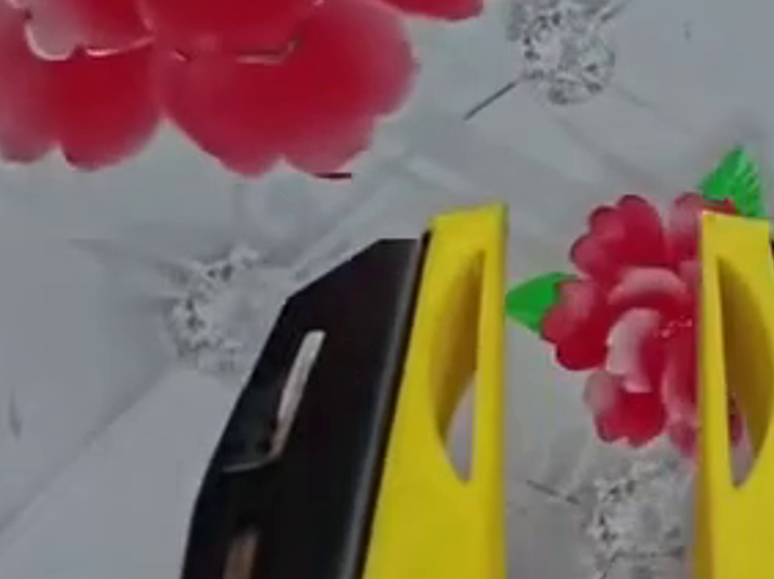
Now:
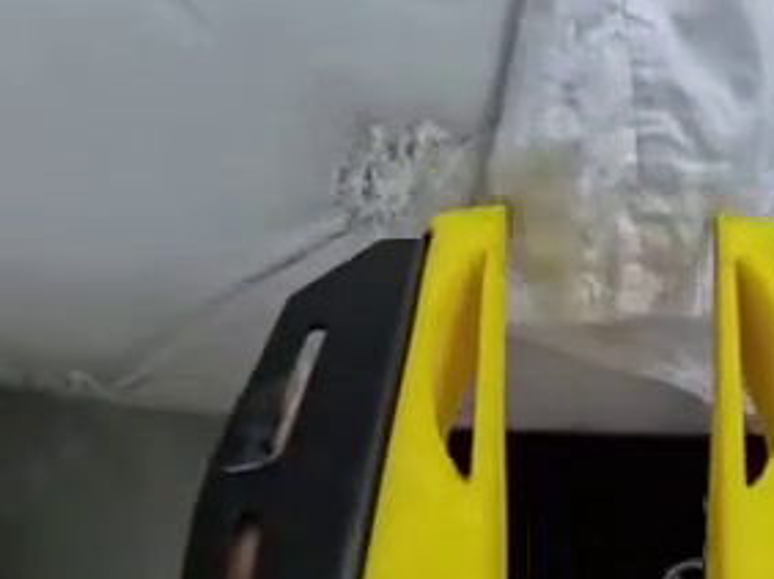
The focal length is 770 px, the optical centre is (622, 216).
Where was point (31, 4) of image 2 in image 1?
out of view
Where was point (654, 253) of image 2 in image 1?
out of view
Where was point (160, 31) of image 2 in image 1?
out of view
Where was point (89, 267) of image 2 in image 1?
out of view
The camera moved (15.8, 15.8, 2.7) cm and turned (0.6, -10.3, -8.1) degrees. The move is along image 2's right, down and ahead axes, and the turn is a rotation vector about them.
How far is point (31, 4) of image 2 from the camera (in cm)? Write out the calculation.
Same point in image 1: out of view, so can't triangulate
Depth ~ 15.0 cm
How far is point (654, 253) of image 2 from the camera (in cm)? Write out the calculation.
Same point in image 1: out of view, so can't triangulate
Depth ~ 17.7 cm
